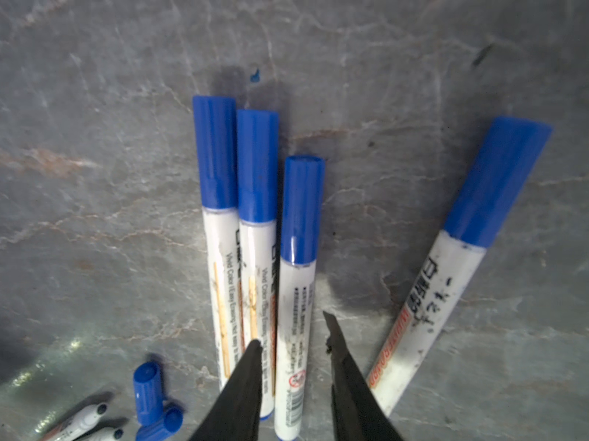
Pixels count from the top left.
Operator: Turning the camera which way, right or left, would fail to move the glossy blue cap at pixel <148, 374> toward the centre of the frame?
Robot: right
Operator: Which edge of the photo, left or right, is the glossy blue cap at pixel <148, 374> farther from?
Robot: right
